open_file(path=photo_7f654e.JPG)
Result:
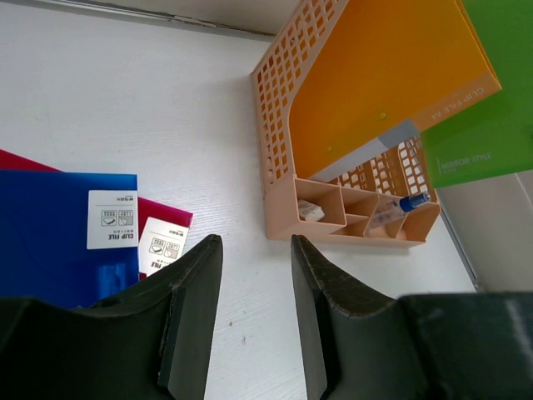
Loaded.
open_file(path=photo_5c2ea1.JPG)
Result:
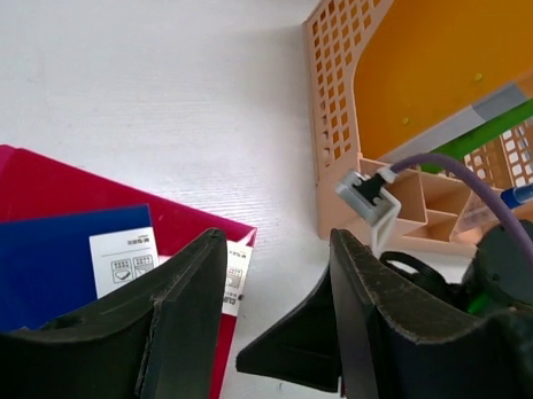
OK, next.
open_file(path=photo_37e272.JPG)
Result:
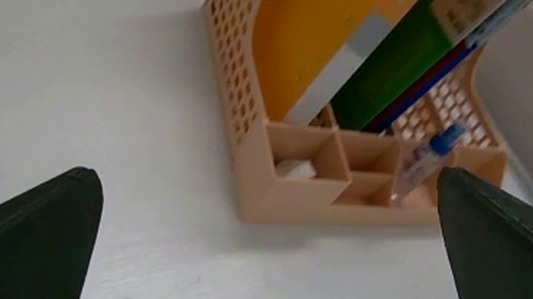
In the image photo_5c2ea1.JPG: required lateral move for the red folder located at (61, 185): Left
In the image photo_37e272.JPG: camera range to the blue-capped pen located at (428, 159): 57cm
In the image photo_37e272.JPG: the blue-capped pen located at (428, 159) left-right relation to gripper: Right
